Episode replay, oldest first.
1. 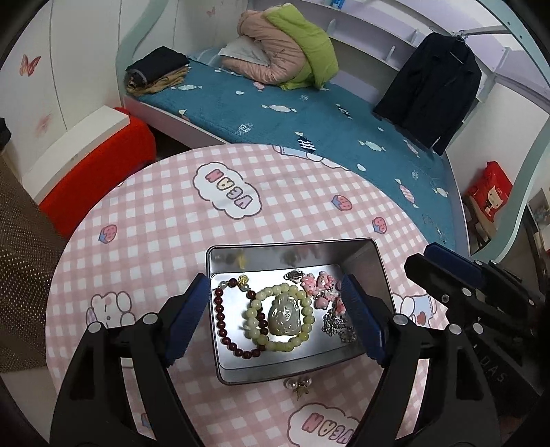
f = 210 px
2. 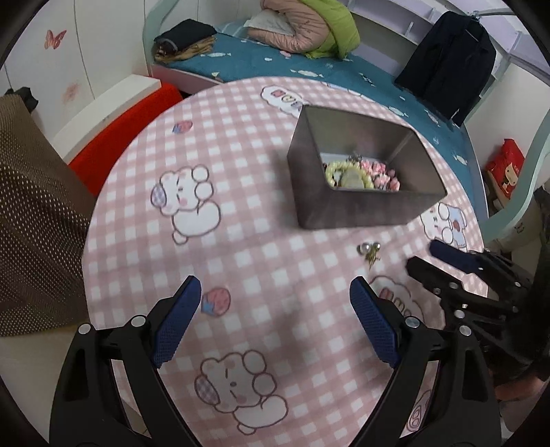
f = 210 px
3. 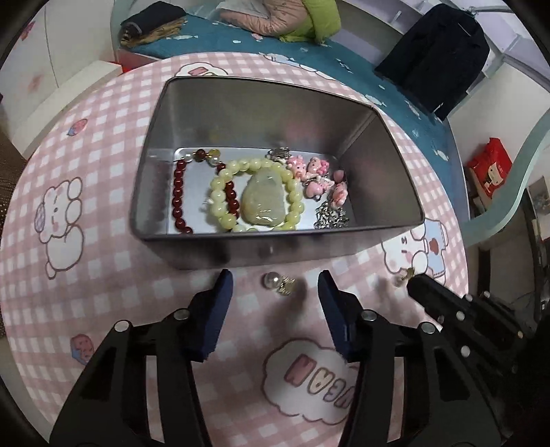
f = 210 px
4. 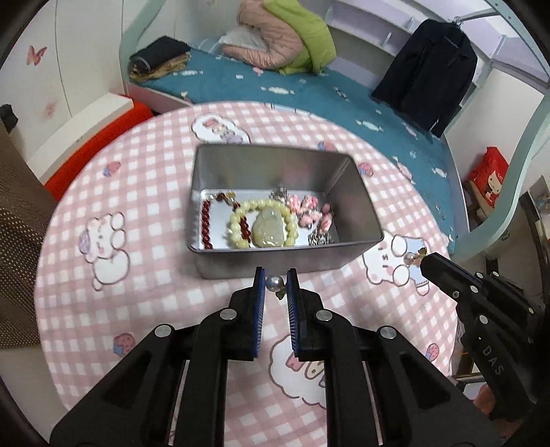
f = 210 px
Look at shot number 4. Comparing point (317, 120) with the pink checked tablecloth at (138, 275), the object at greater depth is point (317, 120).
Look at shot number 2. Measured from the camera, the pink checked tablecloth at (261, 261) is 6.7 in away.
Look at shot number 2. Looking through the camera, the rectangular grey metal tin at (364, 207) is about 6.2 in away.
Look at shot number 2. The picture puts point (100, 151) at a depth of 25.2 in.
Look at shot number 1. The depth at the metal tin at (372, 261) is 6.9 in.
